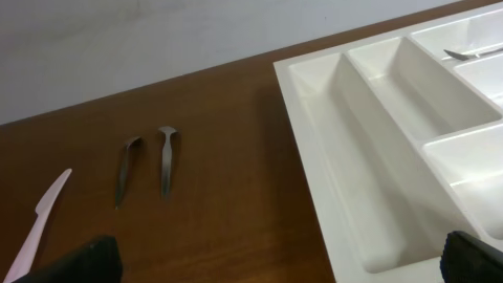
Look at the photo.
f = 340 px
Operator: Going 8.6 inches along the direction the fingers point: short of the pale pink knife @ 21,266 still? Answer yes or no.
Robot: no
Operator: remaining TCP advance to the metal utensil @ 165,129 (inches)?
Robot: approximately 14.1 inches
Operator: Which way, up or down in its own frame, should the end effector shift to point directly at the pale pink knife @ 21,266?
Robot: down
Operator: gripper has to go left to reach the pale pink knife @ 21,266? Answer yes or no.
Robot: yes
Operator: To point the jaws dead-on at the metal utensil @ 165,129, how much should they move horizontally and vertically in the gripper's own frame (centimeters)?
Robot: 16.7 centimeters left, then 13.5 centimeters down
